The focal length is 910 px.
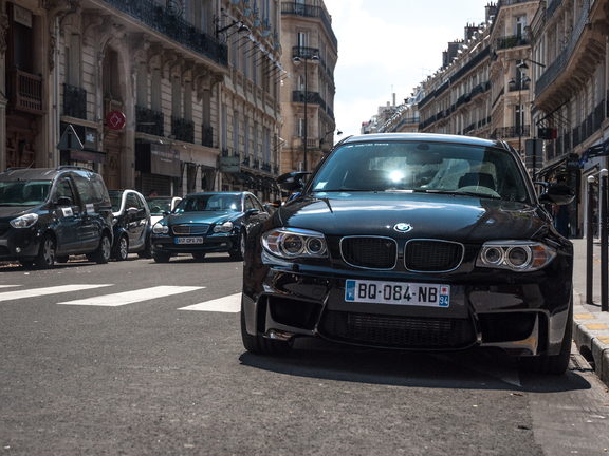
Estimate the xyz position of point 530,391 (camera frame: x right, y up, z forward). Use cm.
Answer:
(116, -84, 468)

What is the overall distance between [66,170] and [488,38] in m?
67.9

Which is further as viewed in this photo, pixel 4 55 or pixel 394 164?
pixel 4 55

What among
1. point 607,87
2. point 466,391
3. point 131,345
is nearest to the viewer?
point 466,391

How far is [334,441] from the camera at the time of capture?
3.49m

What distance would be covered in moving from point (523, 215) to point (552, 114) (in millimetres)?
39663

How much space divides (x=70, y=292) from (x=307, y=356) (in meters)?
4.64

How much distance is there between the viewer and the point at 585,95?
35.5m

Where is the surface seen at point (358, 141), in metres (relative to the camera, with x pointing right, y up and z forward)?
(0.40, 0.63, 6.63)

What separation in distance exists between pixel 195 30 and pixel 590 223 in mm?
29631

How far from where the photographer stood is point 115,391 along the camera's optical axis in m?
4.27

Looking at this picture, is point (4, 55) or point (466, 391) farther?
point (4, 55)

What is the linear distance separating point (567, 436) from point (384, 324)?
128cm

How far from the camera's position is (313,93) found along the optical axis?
75753 millimetres

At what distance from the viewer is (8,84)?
23083 millimetres

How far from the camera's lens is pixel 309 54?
73.6m

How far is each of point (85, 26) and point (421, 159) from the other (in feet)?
75.6

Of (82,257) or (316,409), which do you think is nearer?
(316,409)

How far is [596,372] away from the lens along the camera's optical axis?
5.37 m

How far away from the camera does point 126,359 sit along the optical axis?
5161 mm

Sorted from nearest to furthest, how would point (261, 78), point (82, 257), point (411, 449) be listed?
point (411, 449), point (82, 257), point (261, 78)

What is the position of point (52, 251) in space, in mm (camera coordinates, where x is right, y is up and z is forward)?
(-4199, -396, 15173)

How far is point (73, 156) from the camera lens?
24.5m
